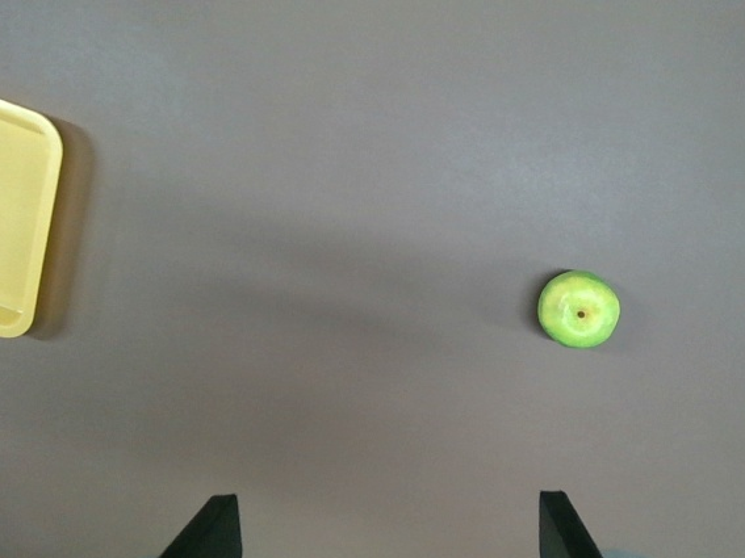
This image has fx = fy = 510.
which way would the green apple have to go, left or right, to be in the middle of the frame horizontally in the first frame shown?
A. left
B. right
A
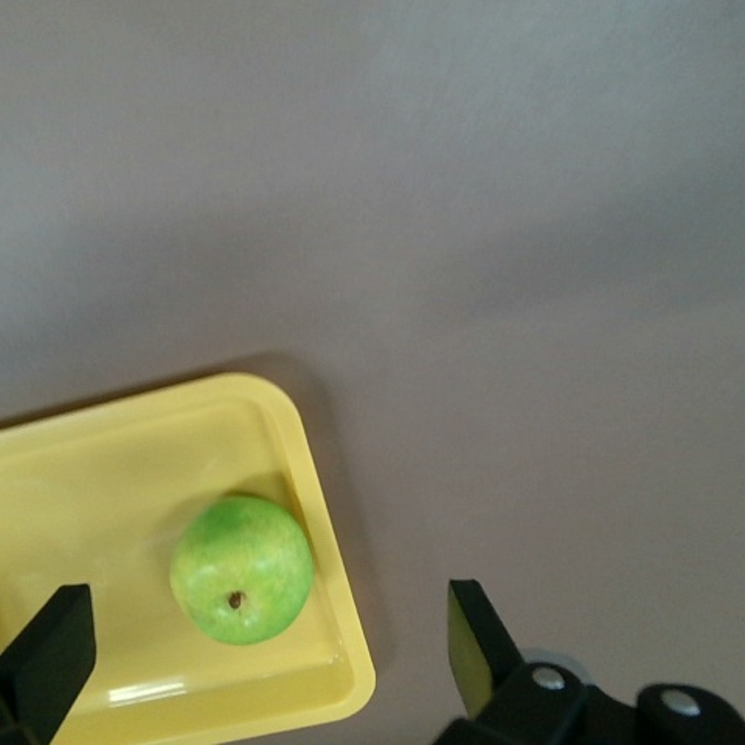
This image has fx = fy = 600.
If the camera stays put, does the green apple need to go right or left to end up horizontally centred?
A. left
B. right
B
